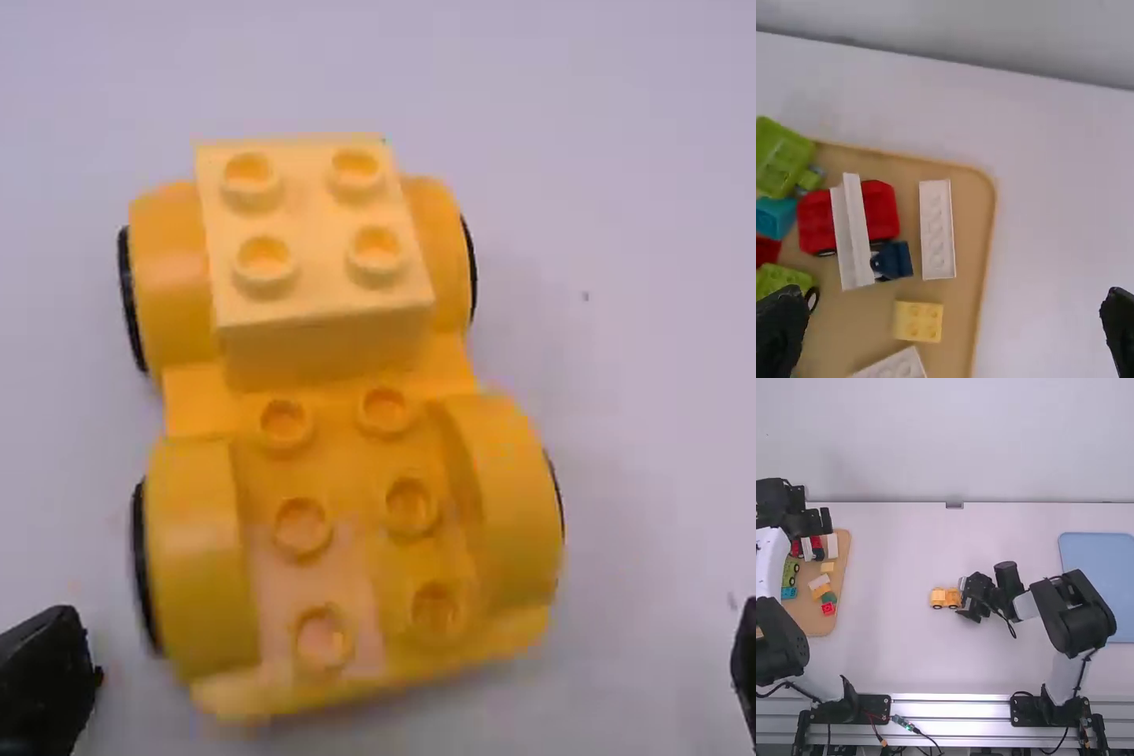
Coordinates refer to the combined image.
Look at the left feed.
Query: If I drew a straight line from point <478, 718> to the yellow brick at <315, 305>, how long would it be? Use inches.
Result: About 2.8 in
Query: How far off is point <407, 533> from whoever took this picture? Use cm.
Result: About 9.5 cm
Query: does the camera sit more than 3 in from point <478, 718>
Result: Yes
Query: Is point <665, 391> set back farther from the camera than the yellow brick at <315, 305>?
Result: Yes
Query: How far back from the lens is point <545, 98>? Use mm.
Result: About 188 mm
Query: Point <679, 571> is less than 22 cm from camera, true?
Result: Yes
